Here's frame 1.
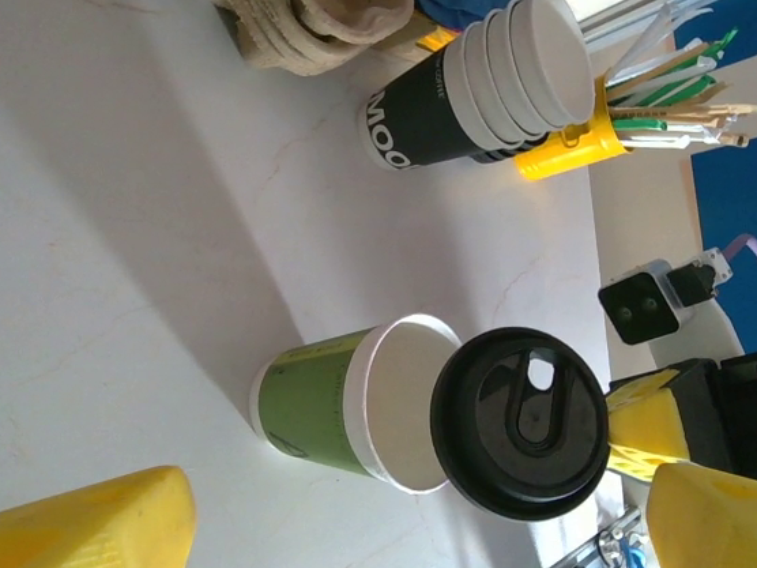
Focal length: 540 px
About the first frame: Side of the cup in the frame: right.
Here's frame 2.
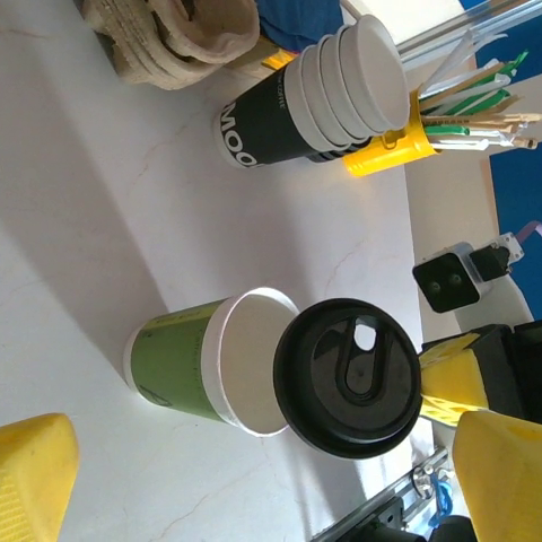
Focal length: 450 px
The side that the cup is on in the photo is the right.
